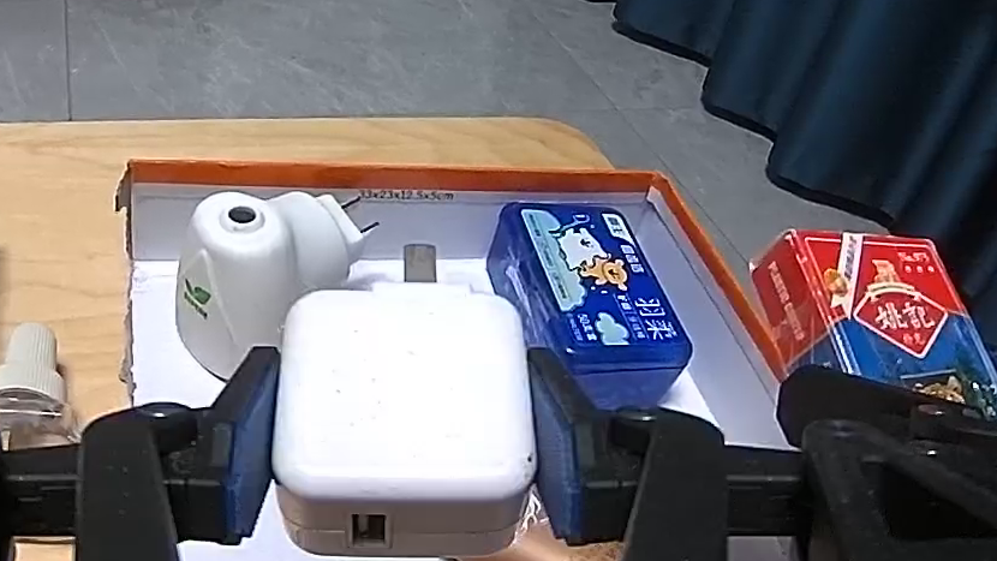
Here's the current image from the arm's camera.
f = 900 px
**What's the grasp width for the white charger at (404, 422) (cm)? Just the number.**
3.7

**Give me the range from the camera to the white charger at (404, 422). Report lengths in cm. Just the number.**
12.7

